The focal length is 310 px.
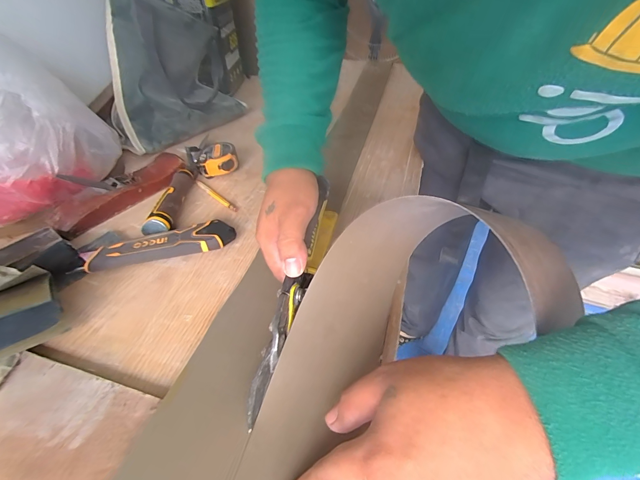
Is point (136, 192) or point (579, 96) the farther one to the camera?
point (136, 192)

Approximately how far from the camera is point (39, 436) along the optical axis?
0.762 feet

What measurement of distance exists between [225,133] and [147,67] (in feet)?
0.575

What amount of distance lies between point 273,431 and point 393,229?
0.191 meters

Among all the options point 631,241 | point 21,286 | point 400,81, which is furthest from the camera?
point 400,81

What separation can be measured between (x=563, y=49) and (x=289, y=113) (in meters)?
0.218

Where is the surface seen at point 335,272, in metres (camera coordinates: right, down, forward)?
(0.014, 0.029, 0.275)

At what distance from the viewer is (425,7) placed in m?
0.196

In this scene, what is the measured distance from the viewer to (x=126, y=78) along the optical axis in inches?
19.66

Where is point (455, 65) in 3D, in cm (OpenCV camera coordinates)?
(9.7, -12.5, 21.9)

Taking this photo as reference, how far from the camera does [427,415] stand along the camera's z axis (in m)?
0.161

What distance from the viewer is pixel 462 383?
0.531 feet

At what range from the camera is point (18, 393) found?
254 mm

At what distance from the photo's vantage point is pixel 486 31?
0.594 ft

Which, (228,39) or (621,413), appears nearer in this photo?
(621,413)

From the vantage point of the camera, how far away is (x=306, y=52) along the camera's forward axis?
12.50 inches

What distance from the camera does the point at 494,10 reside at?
0.169m

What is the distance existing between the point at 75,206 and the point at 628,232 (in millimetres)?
679

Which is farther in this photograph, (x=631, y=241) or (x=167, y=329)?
(x=631, y=241)

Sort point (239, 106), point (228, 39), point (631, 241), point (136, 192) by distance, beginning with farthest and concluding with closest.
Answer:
point (228, 39)
point (239, 106)
point (136, 192)
point (631, 241)

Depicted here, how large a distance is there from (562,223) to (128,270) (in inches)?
21.13

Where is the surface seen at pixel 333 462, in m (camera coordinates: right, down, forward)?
(0.008, 0.132, 0.181)

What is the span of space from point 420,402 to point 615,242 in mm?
363
